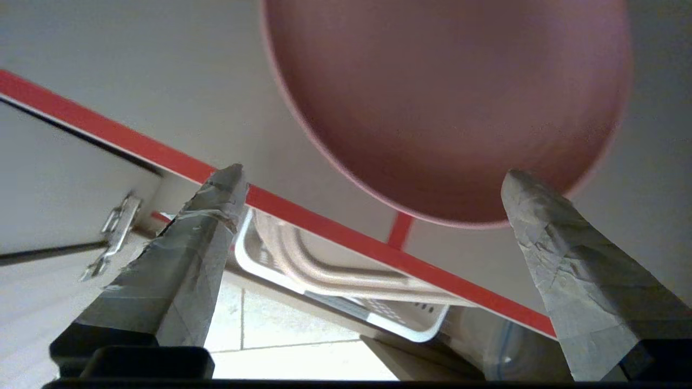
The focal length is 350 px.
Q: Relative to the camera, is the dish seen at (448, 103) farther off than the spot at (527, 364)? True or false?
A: False
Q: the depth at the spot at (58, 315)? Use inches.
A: 15.1 in
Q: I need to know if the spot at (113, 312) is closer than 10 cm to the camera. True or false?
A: True
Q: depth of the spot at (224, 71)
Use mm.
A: 155 mm
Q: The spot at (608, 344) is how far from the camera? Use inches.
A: 2.9 in
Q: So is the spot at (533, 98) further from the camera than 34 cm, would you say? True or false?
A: False
